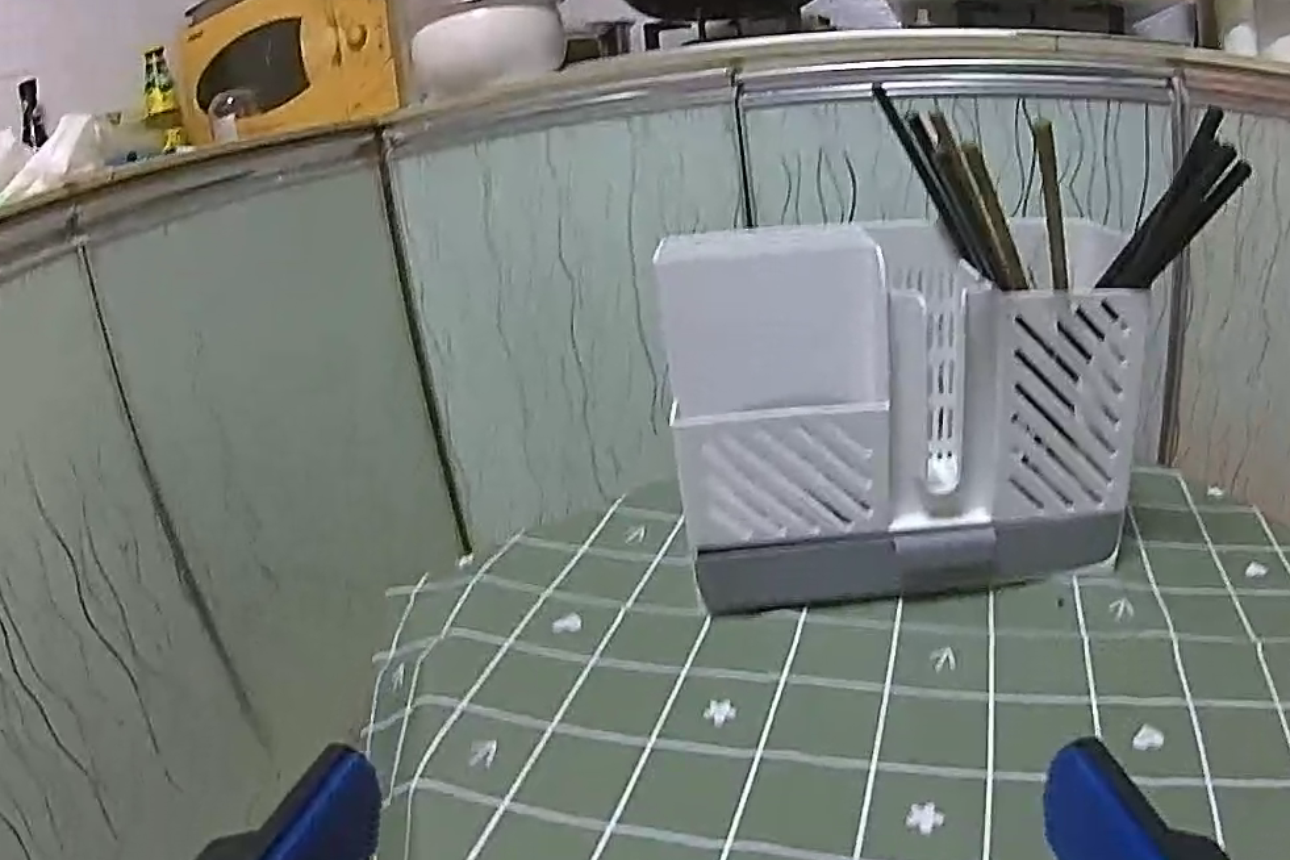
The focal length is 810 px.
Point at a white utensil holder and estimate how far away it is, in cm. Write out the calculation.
Position in the image: (986, 472)
Edge pixels: (897, 224), (933, 592)
Apparent span = √((933 − 897)² + (592 − 224)²) = 370 px
Real span ≈ 19.7 cm
Distance = focal length × real span / apparent span = 810 × 19.7 / 370 = 43.1 cm
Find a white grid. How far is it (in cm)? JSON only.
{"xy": [1177, 479], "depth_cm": 50.8}
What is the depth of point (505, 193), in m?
0.86
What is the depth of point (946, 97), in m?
0.69
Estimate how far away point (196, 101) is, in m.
1.04
